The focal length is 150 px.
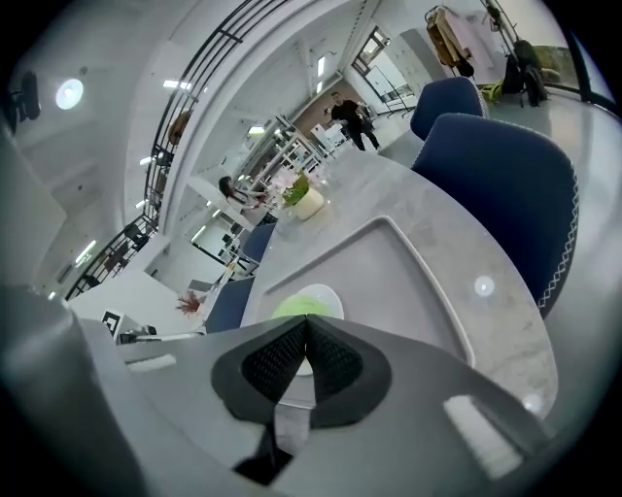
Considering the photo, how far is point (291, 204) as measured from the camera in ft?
1.80

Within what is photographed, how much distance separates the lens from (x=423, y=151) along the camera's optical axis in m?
0.28

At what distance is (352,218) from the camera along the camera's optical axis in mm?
370

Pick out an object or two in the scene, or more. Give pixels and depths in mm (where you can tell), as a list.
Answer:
- vegetable (299, 308)
- dish (326, 296): 252 mm

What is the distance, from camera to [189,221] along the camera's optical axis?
460.2 centimetres

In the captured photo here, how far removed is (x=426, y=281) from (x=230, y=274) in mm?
1510

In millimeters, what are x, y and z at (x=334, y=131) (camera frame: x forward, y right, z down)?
(4129, 906, -3838)

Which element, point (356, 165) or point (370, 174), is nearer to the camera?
point (370, 174)

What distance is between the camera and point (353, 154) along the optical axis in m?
0.68

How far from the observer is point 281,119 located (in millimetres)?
1935

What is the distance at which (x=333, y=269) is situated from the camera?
291 millimetres

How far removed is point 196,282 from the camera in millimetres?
1277

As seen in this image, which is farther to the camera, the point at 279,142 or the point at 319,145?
the point at 319,145

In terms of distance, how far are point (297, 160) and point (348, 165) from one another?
2.33 m

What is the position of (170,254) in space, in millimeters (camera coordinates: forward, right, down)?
(4201, -4991, 309)

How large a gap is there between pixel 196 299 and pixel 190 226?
5.08 meters

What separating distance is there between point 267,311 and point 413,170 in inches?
21.65

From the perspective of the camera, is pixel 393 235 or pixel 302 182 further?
pixel 302 182
